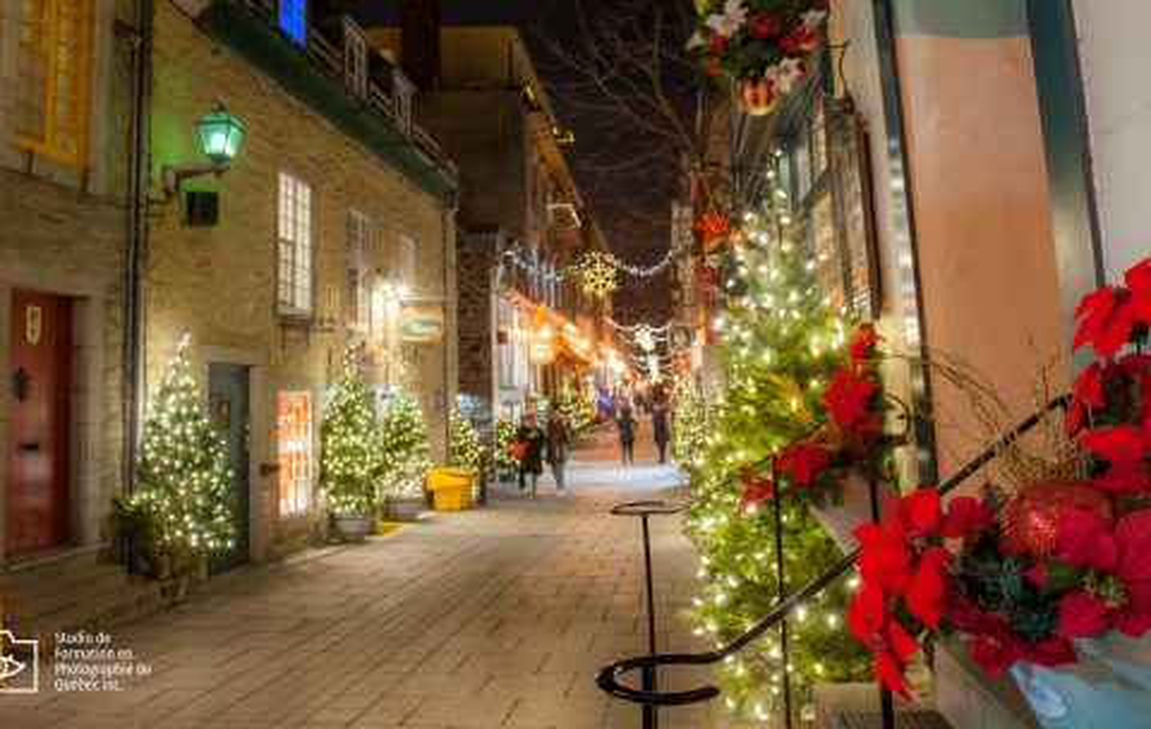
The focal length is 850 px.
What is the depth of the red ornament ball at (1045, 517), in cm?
219.7
